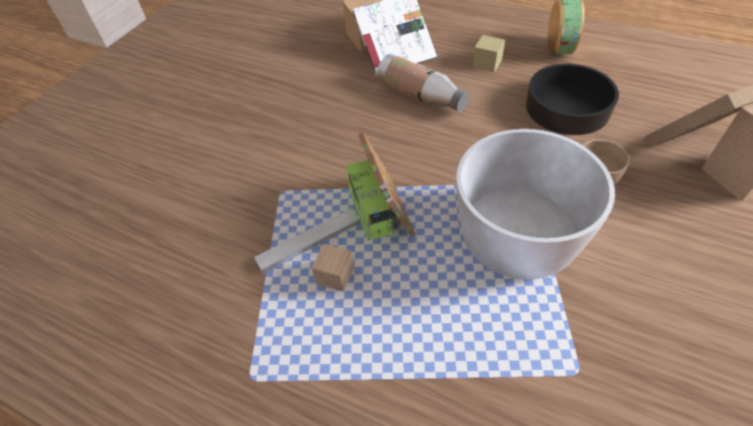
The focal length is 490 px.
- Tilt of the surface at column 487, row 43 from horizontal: 0°
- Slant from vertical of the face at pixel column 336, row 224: 89°
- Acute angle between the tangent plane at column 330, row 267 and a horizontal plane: 1°
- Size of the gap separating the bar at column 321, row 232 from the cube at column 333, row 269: 26 millimeters
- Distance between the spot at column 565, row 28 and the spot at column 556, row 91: 96 millimeters
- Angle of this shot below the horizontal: 51°
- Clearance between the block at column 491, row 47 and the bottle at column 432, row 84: 85 millimeters
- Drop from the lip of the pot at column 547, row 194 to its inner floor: 85 millimeters
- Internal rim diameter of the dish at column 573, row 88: 112 millimeters
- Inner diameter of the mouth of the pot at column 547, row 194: 151 millimeters
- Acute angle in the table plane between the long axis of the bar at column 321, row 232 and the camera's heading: 62°
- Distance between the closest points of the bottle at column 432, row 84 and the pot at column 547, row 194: 136 millimeters
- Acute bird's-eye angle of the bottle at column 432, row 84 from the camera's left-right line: 40°
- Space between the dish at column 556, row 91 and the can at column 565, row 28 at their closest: 46 millimeters
